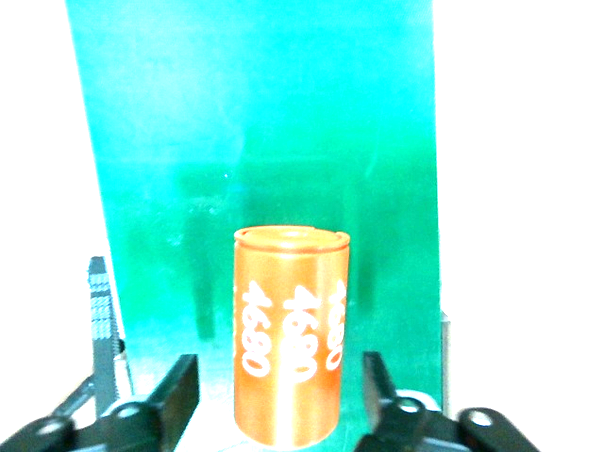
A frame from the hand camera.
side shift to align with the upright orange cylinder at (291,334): 0.2 in right
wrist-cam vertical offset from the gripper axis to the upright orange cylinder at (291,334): 1.3 in up
